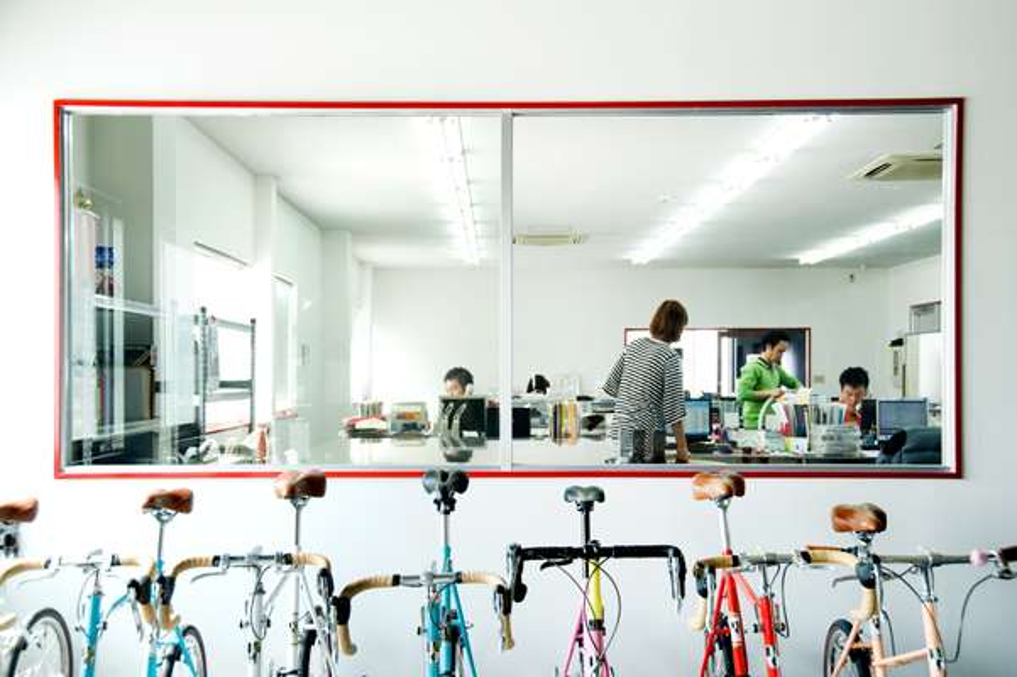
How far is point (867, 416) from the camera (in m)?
3.58
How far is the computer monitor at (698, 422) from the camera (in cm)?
361.1
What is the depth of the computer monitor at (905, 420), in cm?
335.7
